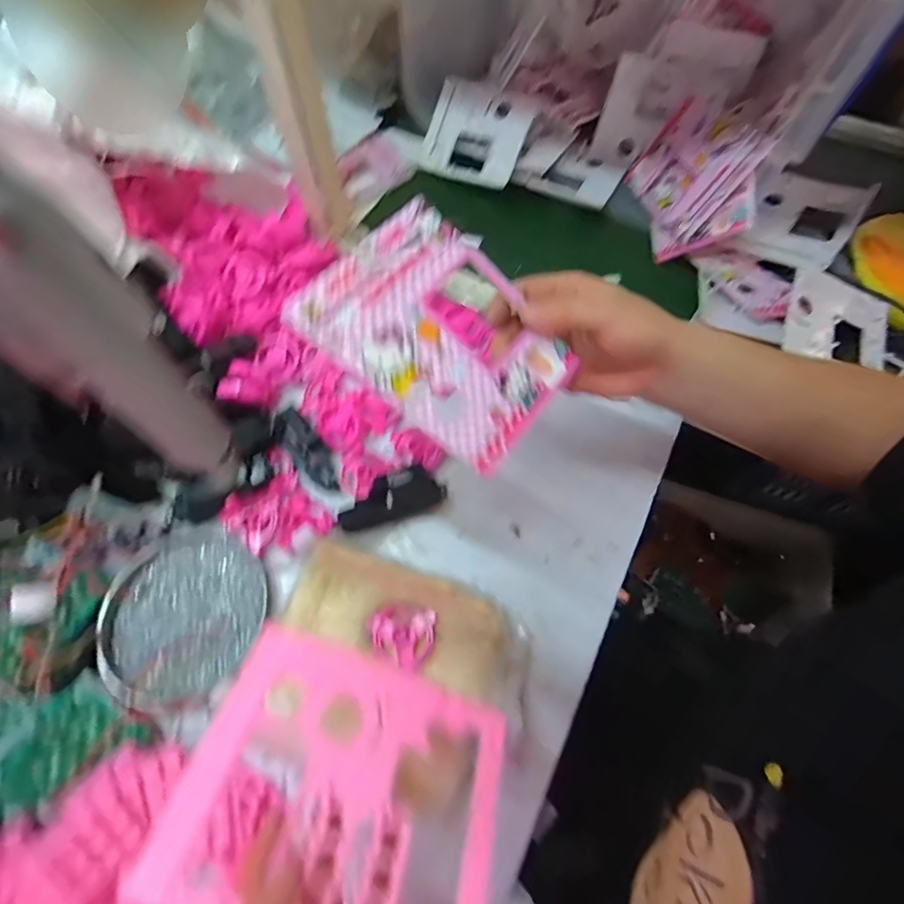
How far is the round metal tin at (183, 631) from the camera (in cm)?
39.8
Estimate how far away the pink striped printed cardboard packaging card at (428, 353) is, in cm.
27.2
